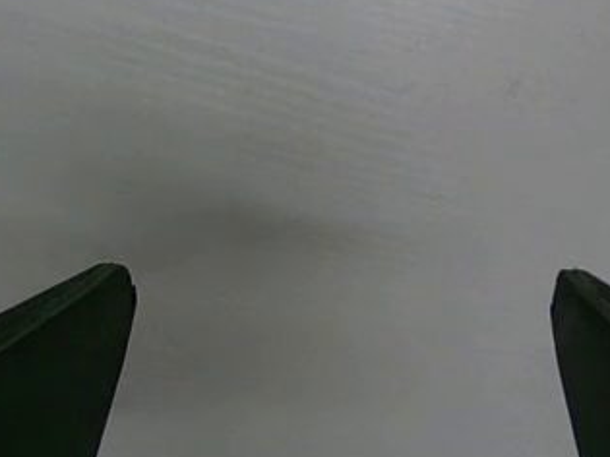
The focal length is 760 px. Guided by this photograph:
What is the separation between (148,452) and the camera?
32.0cm

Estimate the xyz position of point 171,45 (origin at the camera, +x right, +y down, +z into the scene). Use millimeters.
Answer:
(-45, -62, 259)

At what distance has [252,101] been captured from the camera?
0.883 feet

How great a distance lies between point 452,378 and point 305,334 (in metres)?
0.07

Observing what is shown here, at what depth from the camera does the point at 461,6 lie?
0.861 feet

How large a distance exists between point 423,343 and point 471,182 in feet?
0.23

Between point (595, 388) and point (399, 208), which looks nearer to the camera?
point (595, 388)

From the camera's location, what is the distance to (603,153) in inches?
11.38

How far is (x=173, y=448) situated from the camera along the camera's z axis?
0.32 metres

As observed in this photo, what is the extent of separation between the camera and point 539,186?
0.29 metres

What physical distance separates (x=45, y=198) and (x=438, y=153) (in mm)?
143

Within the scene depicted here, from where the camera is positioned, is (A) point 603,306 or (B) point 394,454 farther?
(B) point 394,454

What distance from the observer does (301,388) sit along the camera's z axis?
0.32 m

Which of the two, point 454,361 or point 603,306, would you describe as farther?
point 454,361

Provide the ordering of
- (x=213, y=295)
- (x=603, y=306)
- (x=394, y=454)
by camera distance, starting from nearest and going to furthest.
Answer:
(x=603, y=306) < (x=213, y=295) < (x=394, y=454)

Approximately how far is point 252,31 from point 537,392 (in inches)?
7.70

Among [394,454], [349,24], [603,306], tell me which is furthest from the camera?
[394,454]

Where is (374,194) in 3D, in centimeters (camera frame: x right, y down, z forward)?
(2.7, -1.3, 28.7)

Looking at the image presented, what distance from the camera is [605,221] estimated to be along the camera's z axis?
0.985 ft

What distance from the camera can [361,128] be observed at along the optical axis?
0.907ft

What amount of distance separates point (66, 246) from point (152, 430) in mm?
86

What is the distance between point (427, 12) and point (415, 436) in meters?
0.18

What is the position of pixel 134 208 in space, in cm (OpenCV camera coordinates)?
(-6.1, -0.8, 28.0)
